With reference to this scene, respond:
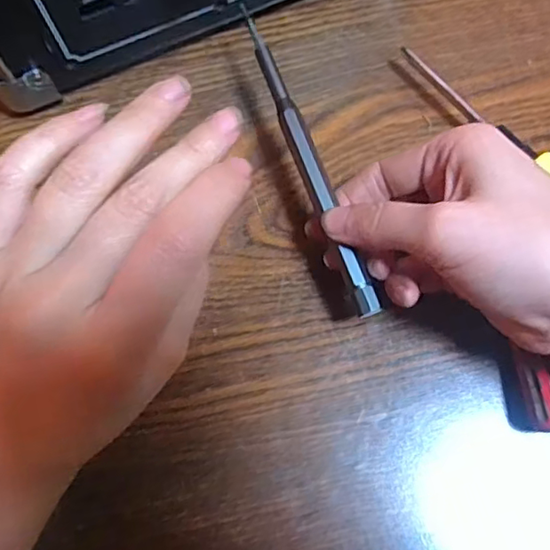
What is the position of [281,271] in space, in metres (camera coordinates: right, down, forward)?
(0.003, -0.001, 0.263)

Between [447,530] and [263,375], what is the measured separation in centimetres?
81.3

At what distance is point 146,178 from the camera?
0.555ft

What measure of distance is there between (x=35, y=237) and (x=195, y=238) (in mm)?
47

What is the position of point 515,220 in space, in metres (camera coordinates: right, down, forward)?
(0.076, -0.017, 0.185)

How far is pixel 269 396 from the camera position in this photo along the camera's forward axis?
247 mm

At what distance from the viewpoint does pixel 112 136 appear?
167mm

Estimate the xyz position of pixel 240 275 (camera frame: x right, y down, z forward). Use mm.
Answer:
(-15, 0, 264)

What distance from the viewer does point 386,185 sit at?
24.0 cm

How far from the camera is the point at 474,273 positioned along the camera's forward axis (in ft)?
0.620

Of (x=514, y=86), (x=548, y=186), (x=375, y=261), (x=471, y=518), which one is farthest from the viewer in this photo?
(x=471, y=518)

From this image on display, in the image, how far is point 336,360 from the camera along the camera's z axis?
251 millimetres

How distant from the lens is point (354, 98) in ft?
0.946

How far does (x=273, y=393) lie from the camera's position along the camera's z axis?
248mm

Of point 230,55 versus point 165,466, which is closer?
point 165,466

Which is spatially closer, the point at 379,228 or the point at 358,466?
the point at 379,228

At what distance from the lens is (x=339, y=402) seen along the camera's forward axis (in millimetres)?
246

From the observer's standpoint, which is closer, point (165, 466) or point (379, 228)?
point (379, 228)

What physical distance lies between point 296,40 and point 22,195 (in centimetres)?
17.8

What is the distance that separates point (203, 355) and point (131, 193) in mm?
104

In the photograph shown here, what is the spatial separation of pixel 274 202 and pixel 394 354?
0.087 meters

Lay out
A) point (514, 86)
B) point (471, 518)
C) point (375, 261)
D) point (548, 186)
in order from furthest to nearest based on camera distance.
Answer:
point (471, 518)
point (514, 86)
point (375, 261)
point (548, 186)
